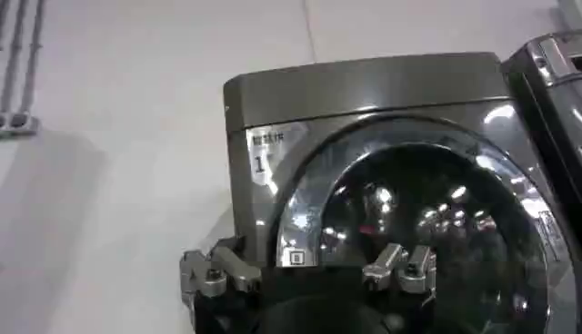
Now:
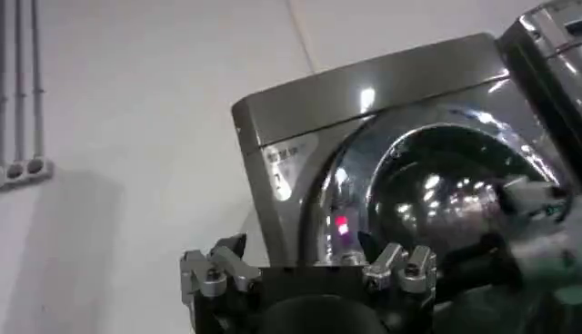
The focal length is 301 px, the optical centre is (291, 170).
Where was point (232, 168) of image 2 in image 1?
[221, 155]
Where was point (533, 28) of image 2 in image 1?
[539, 56]
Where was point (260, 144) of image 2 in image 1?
[246, 125]
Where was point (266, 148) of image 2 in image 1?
[252, 130]
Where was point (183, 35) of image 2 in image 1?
[194, 16]
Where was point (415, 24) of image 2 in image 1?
[426, 43]
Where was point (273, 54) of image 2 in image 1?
[281, 49]
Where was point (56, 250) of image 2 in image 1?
[25, 210]
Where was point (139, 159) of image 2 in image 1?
[128, 130]
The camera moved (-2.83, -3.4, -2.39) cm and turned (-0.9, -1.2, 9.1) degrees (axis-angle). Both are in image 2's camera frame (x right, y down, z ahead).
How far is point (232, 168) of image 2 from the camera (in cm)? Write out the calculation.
Match in image 1: (221, 155)
Lens distortion: small
With the camera's turn undone = (221, 155) rotated by (0.9, 1.2, -9.1) degrees = (226, 161)
Disparity in y = 161 - 168 = -7 px, too small to triangulate
Estimated depth ≈ 147.6 cm
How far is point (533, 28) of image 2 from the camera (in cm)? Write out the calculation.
Match in image 1: (539, 56)
Lens distortion: small
With the camera's turn undone = (539, 56) rotated by (0.9, 1.2, -9.1) degrees = (529, 9)
Disparity in y = 9 - 28 = -19 px
Pixels from centre = 9 - 170 = -161 px
Depth = (focal length · move down - pixels from centre · move ahead) / disparity = (301 · (-3.4) - (-161) · (-2.39)) / (-19) = (-1023.4 - 384.79) / (-19) = -1408.19 / (-19) = 74.1 cm
